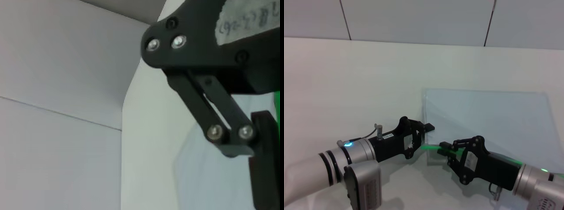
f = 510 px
Q: Out of the surface at (213, 31) and the surface at (91, 0), which one is the farther away? Tell me briefly.
A: Probably the surface at (91, 0).
Q: Who's closer to the camera, the surface at (232, 66) or the surface at (65, 12)? Tell me briefly.
A: Should be the surface at (232, 66).
Q: What distance separates the surface at (202, 46) from the camera? Tell me briefly.
A: About 7.0 inches from the camera.
Q: I wonder if the surface at (111, 142) is further away from the camera than the surface at (70, 3).
A: Nope.
